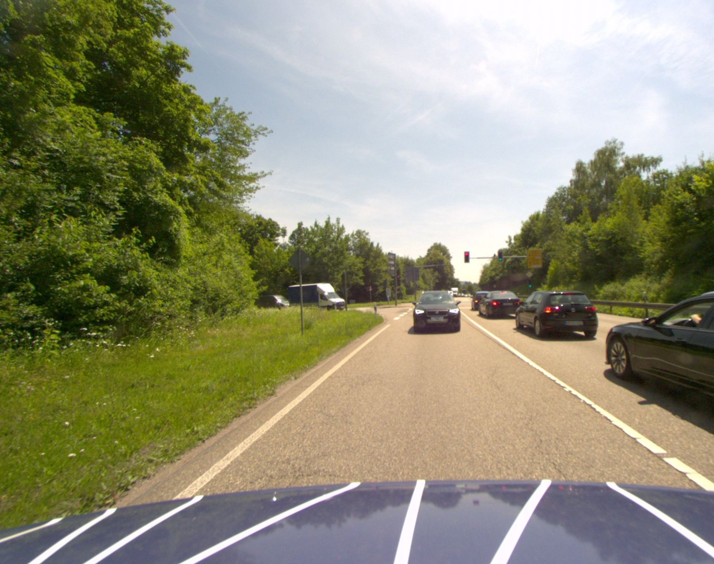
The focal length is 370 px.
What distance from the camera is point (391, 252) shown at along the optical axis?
135 feet

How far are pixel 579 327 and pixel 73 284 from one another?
1182cm

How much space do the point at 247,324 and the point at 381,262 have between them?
61.4 meters

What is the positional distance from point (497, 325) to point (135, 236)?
13.8 m

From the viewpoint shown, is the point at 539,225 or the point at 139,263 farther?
the point at 539,225

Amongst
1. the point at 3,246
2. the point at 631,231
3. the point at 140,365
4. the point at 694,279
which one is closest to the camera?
the point at 3,246

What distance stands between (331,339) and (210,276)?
5.52 metres

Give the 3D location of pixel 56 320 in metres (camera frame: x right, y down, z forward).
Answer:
(-5.79, 0.80, 8.54)

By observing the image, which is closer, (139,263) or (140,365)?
(140,365)

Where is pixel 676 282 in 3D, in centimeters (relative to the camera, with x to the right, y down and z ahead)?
(1895, 0, 1890)

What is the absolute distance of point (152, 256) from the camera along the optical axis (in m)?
11.8

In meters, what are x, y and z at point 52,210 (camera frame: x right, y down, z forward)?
(-6.30, -1.50, 9.29)

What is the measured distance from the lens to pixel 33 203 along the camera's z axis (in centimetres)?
854

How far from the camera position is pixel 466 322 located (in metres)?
18.0

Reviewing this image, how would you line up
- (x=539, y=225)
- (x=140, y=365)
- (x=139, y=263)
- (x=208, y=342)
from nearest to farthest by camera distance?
(x=140, y=365), (x=139, y=263), (x=208, y=342), (x=539, y=225)

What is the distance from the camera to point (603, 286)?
27.2 meters

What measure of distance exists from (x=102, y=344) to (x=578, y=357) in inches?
426

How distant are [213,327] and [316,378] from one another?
7.39 meters

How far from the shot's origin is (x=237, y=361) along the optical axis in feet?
31.1

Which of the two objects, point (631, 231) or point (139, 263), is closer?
point (139, 263)

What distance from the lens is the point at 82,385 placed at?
7.26m

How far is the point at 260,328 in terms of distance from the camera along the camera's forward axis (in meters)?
15.1

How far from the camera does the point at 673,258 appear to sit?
19371mm
